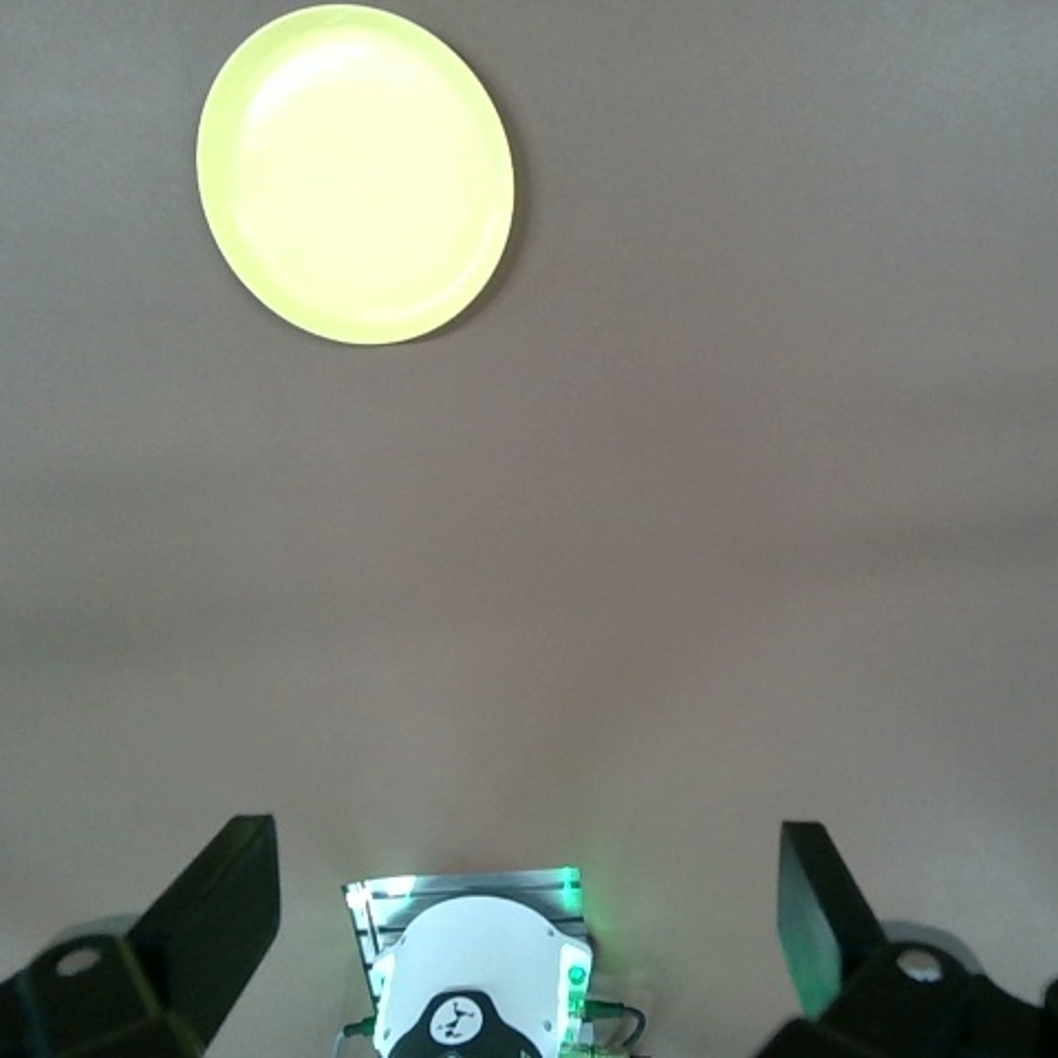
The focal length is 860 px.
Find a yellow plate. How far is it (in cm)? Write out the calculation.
Pixel: (355, 177)
Endpoints: (199, 174), (512, 174)
Apparent span = 512 − 199 = 313 px
Actual span ≈ 18.5 cm
Distance from the camera = focal length × actual span / apparent span = 860 × 18.5 / 313 = 50.8 cm
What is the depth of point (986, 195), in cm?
52.0
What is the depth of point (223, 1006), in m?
0.13
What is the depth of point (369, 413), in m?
0.57
